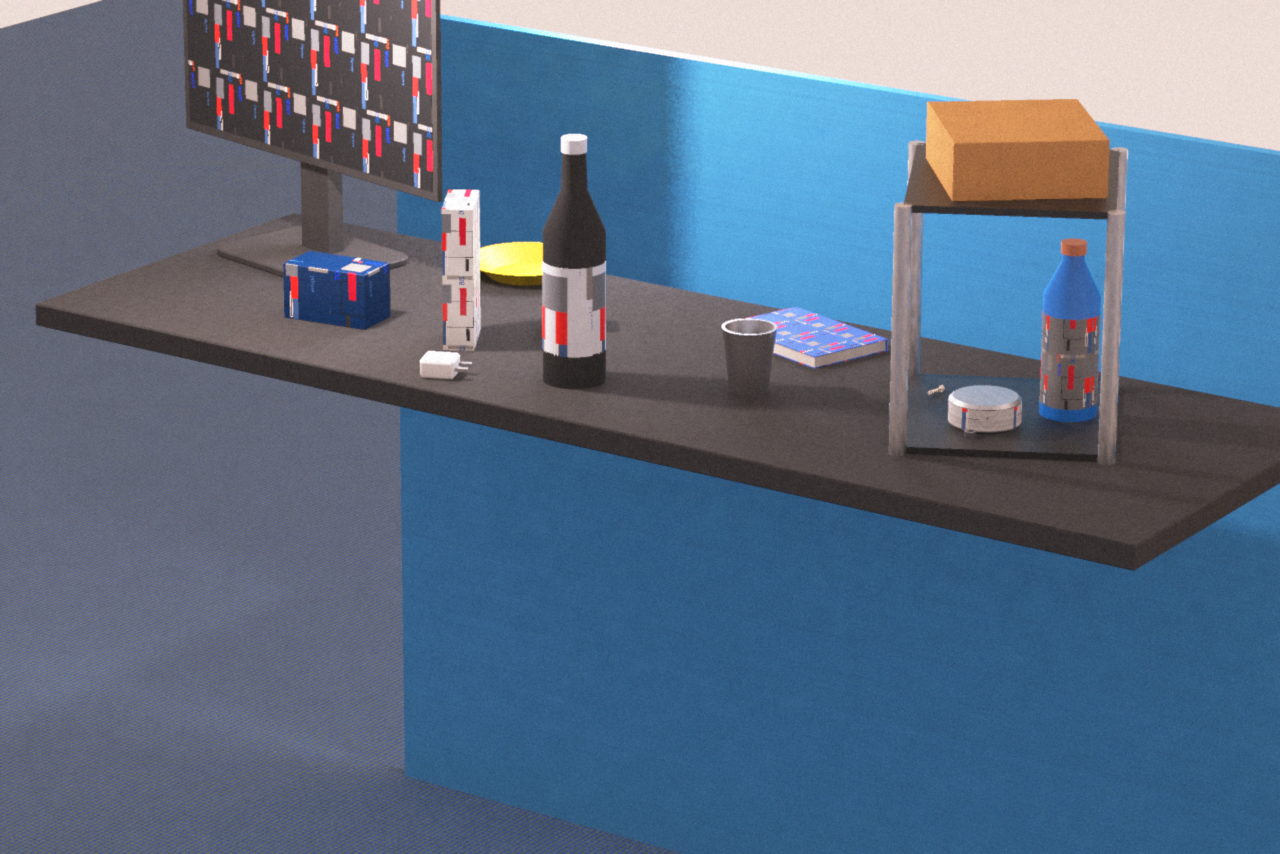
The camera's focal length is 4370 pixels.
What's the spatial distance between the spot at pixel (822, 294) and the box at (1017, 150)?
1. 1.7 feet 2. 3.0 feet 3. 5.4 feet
2

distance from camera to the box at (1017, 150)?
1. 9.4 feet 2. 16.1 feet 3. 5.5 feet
2

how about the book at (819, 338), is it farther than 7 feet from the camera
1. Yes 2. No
1

